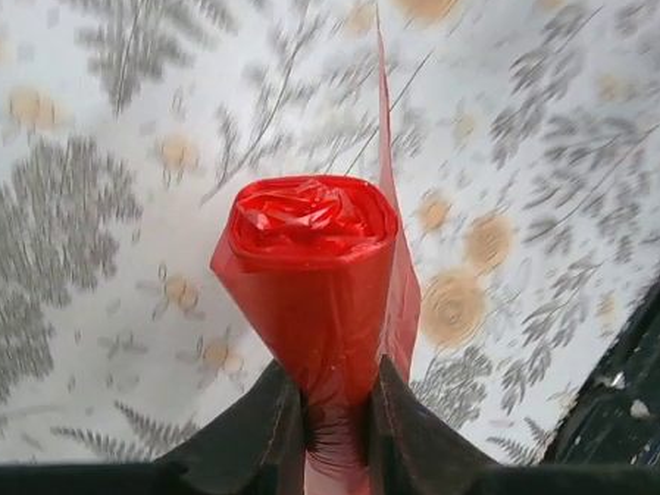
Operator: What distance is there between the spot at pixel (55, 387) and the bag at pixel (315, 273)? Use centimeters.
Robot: Approximately 20.1 cm
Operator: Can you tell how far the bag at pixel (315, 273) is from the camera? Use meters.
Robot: Approximately 0.096 m
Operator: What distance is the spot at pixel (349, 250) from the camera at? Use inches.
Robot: Approximately 3.8 in
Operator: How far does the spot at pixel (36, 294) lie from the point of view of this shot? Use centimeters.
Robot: Approximately 24.4 cm
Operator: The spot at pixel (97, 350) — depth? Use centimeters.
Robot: Approximately 25.4 cm
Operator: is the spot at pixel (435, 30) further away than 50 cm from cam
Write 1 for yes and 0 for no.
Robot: 0
